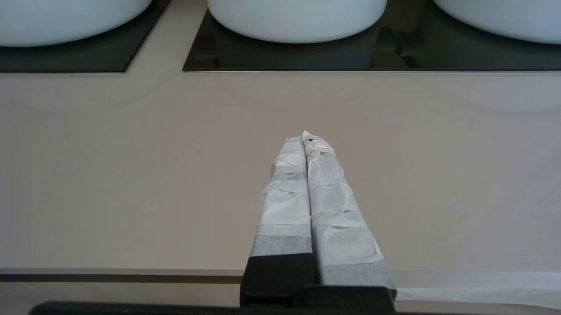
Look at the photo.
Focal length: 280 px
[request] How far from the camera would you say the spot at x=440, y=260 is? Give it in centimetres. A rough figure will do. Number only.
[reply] 21
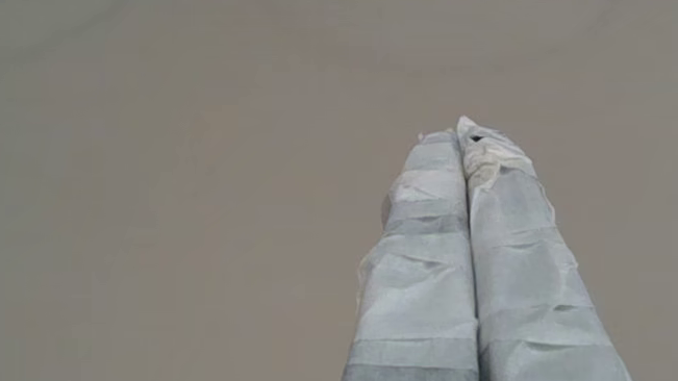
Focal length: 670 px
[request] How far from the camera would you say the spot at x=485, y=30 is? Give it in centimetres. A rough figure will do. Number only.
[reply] 32
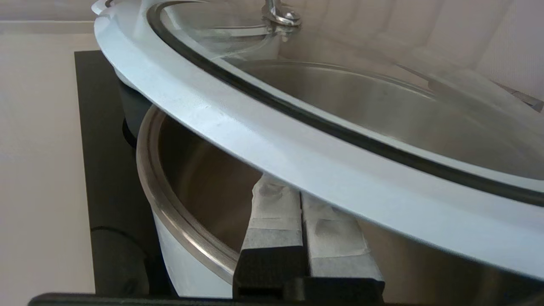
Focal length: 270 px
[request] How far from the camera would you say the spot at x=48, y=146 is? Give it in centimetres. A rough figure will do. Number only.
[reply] 33
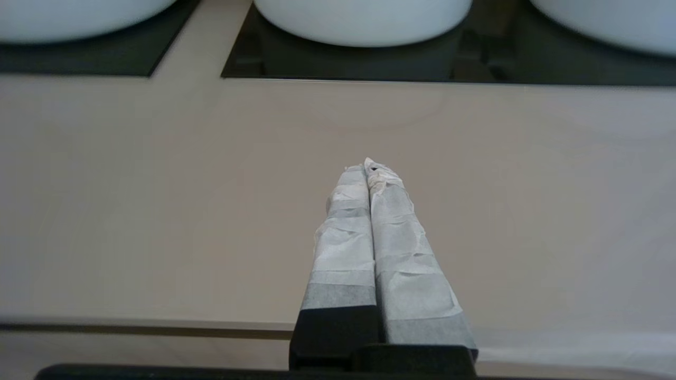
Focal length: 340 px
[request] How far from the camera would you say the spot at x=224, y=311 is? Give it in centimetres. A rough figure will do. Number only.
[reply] 21
